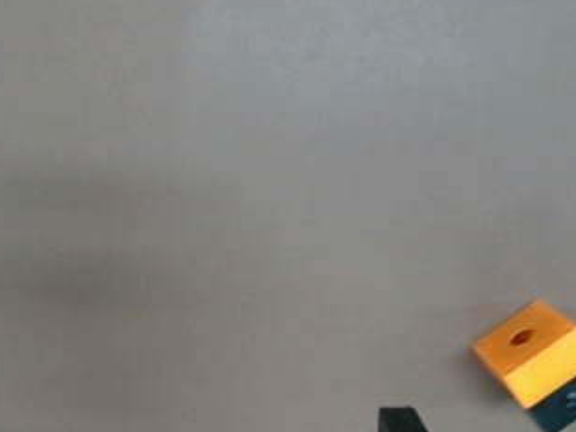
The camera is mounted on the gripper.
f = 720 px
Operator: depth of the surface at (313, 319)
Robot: Roughly 65.1 cm.
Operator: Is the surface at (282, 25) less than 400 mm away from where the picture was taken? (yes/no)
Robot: No.
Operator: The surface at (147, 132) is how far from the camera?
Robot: Roughly 60.6 cm.
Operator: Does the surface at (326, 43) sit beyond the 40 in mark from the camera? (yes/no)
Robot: No.
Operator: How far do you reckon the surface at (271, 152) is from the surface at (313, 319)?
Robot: Roughly 15.4 cm.
